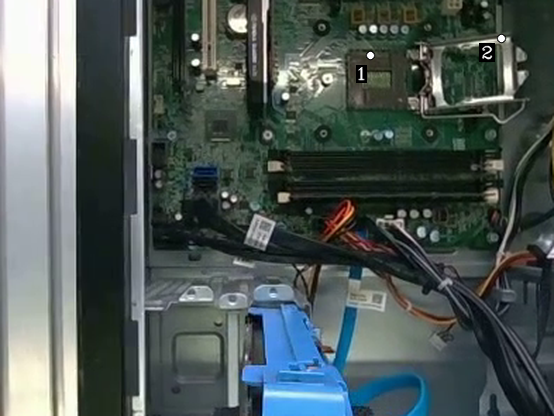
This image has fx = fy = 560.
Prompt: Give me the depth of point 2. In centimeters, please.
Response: Approx. 38.1 centimetres

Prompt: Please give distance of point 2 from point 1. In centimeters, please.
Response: Approx. 8.7 centimetres

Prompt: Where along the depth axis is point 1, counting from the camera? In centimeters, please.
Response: Approx. 39.8 centimetres

